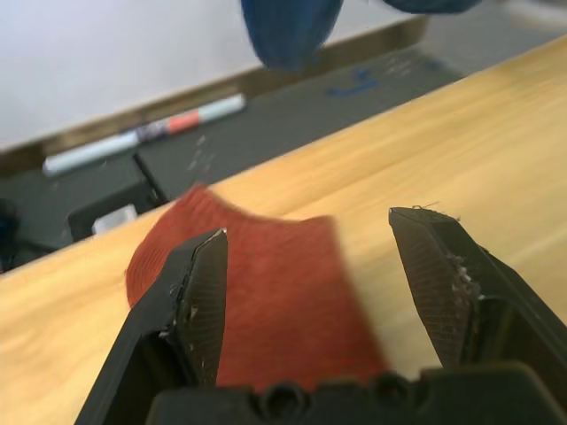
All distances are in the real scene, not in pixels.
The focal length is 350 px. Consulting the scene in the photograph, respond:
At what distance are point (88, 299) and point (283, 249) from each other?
103 millimetres

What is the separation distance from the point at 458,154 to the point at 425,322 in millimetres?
166

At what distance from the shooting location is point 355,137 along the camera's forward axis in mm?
233

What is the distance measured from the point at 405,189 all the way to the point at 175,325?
17.5 cm

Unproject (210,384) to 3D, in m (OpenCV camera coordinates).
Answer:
(-0.016, 0.038, 0.076)

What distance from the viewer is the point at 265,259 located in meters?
0.189

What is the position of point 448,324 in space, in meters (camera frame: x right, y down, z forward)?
(0.034, 0.024, 0.073)

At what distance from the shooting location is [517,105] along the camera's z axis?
0.798ft

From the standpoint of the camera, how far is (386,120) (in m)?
0.241

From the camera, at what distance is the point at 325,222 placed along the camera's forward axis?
0.198m

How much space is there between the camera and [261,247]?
0.192m

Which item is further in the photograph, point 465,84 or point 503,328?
point 465,84

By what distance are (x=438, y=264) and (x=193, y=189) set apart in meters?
0.165

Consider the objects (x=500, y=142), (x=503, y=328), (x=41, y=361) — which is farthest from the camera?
(x=500, y=142)

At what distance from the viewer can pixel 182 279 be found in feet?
0.242

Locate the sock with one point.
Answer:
(274, 300)

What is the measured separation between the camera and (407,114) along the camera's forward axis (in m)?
0.244

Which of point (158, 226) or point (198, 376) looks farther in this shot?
point (158, 226)
